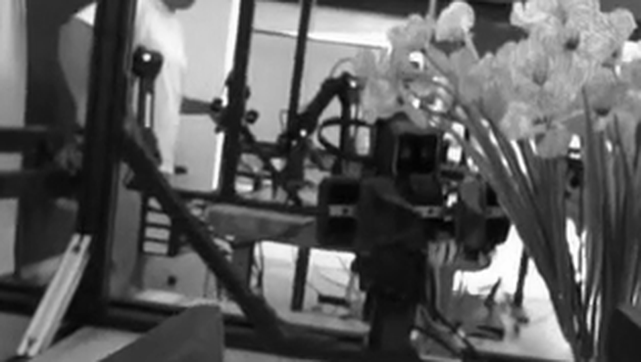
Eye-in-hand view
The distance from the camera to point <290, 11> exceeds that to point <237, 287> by 299.6 cm.
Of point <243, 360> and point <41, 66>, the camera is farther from point <41, 66>.
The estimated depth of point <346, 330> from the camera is 82.2 cm.
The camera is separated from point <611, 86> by 27.5 cm.
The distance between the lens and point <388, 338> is 75.9 cm.
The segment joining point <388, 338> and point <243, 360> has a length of 16.7 cm.
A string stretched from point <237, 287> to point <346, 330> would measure 15.1 cm.
